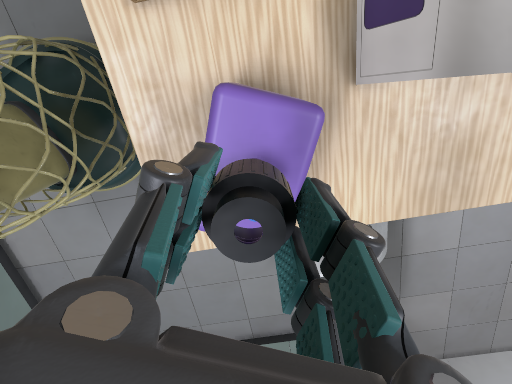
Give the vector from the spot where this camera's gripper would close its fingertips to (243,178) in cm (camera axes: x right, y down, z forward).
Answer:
(-0.3, -2.0, -0.6)

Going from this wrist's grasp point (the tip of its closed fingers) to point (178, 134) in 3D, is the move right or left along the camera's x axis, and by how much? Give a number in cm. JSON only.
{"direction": "left", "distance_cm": 10.7}

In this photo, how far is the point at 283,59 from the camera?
337mm

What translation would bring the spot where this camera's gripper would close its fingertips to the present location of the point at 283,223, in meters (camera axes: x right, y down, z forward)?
(0.015, 0.001, -0.012)

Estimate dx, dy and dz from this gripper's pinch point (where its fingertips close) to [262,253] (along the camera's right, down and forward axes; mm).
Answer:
(6, 15, -6)

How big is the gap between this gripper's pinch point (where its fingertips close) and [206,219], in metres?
0.02

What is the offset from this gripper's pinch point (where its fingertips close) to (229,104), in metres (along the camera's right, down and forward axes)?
(-0.021, -0.093, 0.110)

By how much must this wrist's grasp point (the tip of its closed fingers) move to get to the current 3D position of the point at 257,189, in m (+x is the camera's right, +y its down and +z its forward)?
(0.004, -0.014, -0.007)

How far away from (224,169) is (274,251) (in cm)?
5.0

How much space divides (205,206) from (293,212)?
43 millimetres

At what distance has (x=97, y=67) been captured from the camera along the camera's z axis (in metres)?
0.81

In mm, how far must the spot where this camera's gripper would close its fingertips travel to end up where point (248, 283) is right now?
1450

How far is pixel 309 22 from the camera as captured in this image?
32.1cm

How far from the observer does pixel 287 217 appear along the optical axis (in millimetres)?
130

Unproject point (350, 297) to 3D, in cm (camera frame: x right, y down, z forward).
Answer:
(2.7, 3.0, 7.4)

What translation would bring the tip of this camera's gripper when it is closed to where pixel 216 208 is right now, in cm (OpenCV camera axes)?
(-1.5, -0.6, -0.7)

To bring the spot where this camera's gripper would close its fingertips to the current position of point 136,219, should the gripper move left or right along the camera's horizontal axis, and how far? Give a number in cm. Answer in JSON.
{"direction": "left", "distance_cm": 2.6}

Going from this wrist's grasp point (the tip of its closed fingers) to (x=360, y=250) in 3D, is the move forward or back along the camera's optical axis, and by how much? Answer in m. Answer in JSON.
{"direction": "back", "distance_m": 0.047}

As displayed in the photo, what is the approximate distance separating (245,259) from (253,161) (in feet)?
0.16

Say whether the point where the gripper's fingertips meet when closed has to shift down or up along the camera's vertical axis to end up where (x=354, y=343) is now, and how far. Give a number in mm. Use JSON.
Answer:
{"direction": "down", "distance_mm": 23}
